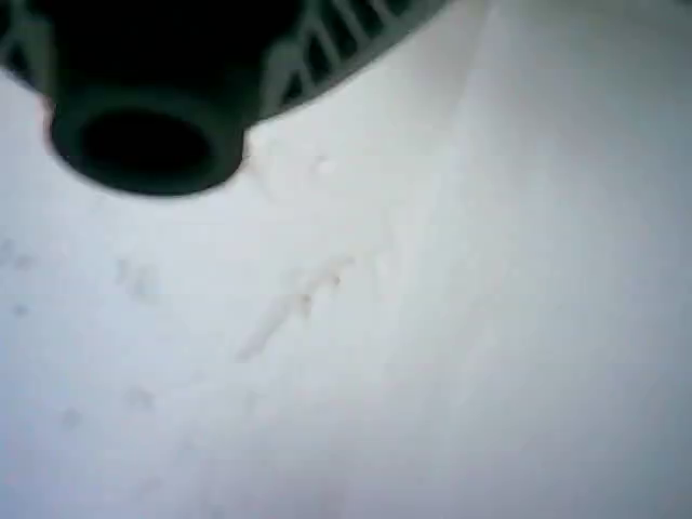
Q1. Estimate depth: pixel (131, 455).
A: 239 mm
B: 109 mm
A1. A: 239 mm

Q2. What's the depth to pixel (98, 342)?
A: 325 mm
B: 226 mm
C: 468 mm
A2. B: 226 mm

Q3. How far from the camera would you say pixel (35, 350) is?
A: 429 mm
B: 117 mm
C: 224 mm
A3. C: 224 mm

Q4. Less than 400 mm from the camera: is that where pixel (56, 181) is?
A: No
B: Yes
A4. B: Yes

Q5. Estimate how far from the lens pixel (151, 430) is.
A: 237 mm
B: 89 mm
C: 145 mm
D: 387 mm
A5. A: 237 mm

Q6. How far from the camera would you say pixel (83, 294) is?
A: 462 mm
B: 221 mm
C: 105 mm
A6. B: 221 mm

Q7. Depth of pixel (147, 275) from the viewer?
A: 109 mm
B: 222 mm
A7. B: 222 mm

